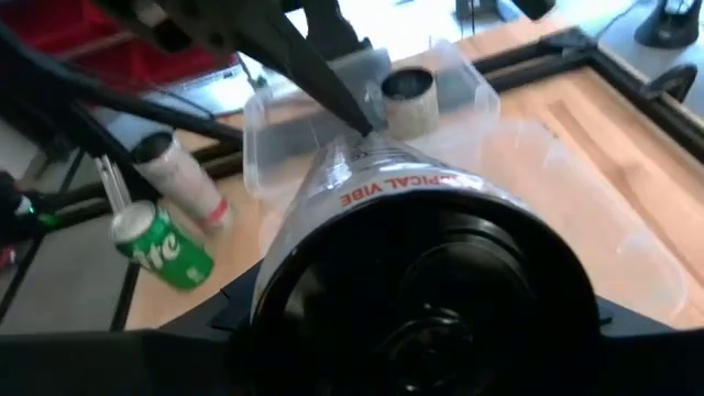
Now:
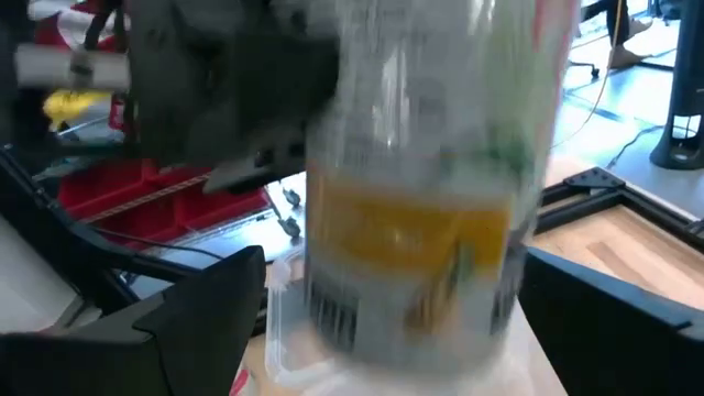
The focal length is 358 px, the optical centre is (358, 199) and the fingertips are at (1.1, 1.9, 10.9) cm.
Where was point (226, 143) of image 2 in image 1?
out of view
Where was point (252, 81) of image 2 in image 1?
out of view
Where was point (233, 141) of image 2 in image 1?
out of view
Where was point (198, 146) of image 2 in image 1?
out of view
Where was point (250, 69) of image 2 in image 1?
out of view
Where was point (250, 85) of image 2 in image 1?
out of view
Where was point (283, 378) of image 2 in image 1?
[260, 194]
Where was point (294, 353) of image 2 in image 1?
[268, 175]
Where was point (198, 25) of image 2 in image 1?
out of view
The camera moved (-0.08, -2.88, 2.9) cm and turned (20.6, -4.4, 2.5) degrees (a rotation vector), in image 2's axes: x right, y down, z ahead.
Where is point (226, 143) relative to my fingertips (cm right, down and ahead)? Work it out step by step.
Same point in image 1: out of view, so can't triangulate
Estimated depth: about 11.1 cm
Right of the camera = (x - centre x) * depth / focal length = (226 - 358) * 11.1 / 358 = -4.1 cm
Down from the camera = (y - centre y) * depth / focal length = (143 - 199) * 11.1 / 358 = -1.7 cm
From the fingertips = (right, down, depth) - fingertips = (-4.1, -1.7, 11.1) - (1.1, 1.9, 10.9) = (-5.2, -3.6, 0.2) cm
Is that point where the fingertips would close? no
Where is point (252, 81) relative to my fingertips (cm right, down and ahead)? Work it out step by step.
Same point in image 1: out of view, so can't triangulate
Estimated depth: about 9.7 cm
Right of the camera = (x - centre x) * depth / focal length = (252 - 358) * 9.7 / 358 = -2.9 cm
Down from the camera = (y - centre y) * depth / focal length = (81 - 199) * 9.7 / 358 = -3.2 cm
From the fingertips = (right, down, depth) - fingertips = (-2.9, -3.2, 9.7) - (1.1, 1.9, 10.9) = (-4.0, -5.1, -1.2) cm
Is that point where the fingertips would close? no
